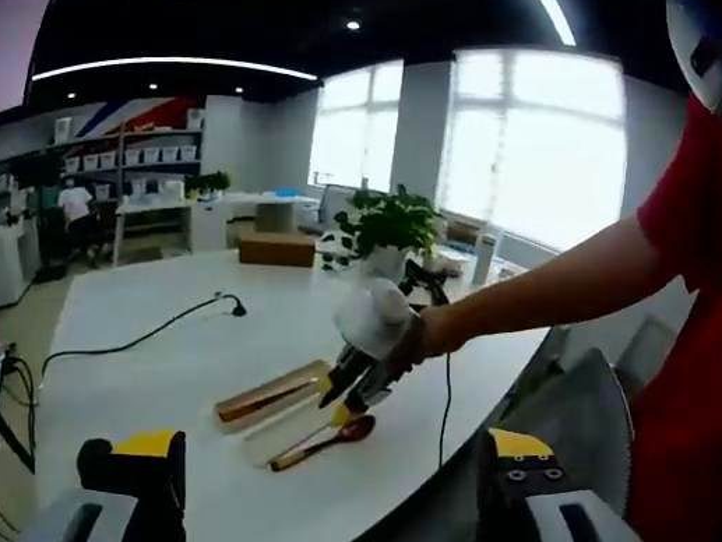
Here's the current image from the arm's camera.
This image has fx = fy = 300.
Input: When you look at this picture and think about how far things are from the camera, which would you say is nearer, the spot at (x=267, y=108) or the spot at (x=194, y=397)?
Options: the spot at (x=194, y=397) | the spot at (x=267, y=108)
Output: the spot at (x=194, y=397)
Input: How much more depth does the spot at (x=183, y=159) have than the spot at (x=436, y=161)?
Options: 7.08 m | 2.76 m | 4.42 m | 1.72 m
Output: 1.72 m
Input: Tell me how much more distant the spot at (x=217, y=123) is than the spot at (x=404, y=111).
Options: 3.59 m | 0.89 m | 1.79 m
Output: 1.79 m
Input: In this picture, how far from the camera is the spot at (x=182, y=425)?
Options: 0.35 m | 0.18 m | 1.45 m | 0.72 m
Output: 0.35 m
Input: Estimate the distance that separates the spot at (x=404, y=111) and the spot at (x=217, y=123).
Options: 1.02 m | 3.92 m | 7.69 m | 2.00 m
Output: 3.92 m
